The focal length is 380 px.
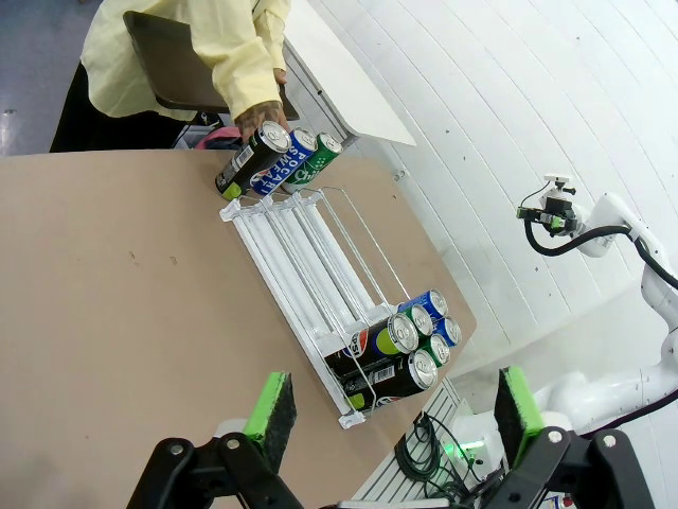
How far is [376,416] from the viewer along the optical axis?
0.598m

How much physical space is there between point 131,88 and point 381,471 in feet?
3.235

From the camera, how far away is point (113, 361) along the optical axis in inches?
13.81

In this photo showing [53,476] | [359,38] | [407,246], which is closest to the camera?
[53,476]

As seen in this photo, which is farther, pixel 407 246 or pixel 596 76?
pixel 596 76

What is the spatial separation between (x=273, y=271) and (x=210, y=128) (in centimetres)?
159.2

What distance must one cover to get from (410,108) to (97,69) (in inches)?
66.30

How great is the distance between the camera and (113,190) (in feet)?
1.460

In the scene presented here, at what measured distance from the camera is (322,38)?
1.516m

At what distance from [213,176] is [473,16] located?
1.841 metres

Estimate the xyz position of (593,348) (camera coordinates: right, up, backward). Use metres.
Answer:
(1.315, -0.459, -1.639)

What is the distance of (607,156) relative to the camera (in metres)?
1.472

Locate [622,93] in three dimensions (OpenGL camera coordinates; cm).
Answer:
(137.7, 80.1, -137.1)

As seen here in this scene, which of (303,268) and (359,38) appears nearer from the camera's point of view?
(303,268)

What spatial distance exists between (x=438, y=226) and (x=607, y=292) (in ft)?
3.224

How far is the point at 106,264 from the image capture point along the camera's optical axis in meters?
0.395

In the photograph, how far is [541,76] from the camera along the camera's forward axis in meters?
1.574

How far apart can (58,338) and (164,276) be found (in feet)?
0.532

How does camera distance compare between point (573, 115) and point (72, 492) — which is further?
point (573, 115)

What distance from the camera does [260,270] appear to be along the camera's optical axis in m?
0.570

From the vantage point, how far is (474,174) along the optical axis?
1.877m

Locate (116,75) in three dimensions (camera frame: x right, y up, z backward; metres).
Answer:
(-0.472, 0.388, -0.654)

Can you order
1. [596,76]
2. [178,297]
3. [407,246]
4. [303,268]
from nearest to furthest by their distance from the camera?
[178,297], [303,268], [407,246], [596,76]
